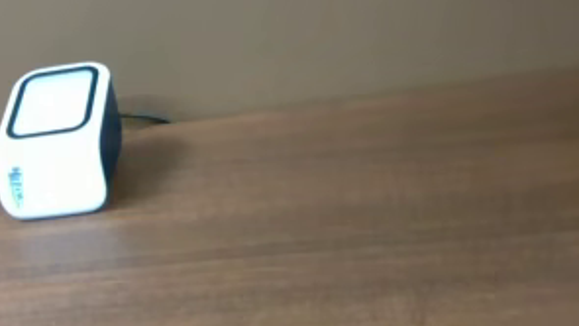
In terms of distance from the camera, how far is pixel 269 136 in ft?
1.91

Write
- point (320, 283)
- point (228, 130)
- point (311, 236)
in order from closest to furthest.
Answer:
point (320, 283) < point (311, 236) < point (228, 130)

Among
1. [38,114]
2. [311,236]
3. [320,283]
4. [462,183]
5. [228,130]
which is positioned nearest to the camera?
[320,283]

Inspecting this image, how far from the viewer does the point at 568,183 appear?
464 millimetres

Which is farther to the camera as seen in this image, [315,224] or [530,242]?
[315,224]

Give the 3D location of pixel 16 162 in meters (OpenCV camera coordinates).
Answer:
(-0.214, -0.001, 0.484)

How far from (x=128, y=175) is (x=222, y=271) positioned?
174mm

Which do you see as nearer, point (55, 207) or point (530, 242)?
point (530, 242)

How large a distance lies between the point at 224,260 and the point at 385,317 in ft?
0.39

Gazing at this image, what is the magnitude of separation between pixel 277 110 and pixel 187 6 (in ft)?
0.44

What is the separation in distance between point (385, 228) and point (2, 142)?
305 mm

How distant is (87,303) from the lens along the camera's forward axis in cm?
40.6

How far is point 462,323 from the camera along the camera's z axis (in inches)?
14.04

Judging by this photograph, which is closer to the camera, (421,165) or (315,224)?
(315,224)

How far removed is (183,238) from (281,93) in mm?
224

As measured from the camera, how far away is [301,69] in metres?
0.62

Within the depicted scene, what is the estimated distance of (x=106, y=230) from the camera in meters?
0.48

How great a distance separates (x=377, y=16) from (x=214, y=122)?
18.5 centimetres

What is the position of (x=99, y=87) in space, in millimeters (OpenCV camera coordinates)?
(-162, -64, 527)

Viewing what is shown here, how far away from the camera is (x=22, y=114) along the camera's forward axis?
51.3 cm

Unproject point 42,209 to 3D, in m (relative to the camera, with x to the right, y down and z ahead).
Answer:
(-0.199, 0.037, 0.499)

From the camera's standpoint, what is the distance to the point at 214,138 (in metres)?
0.60

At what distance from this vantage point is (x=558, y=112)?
55.7 cm
